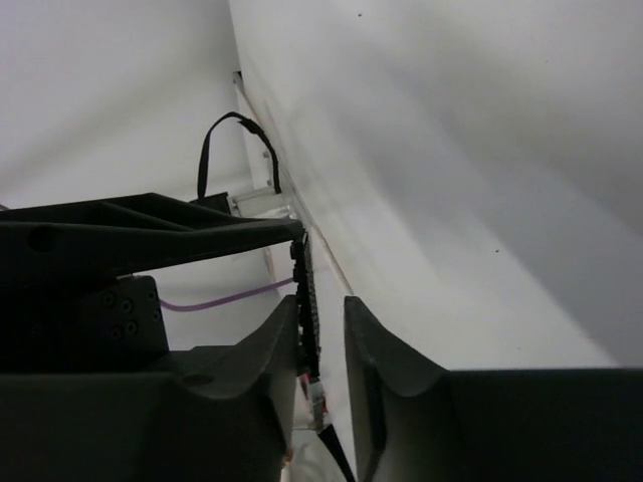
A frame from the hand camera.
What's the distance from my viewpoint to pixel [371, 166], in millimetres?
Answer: Somewhere near 292 mm.
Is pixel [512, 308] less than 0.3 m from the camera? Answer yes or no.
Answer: Yes.
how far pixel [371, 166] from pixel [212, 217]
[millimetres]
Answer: Around 156 mm.
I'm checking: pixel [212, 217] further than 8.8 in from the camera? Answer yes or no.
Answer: No.
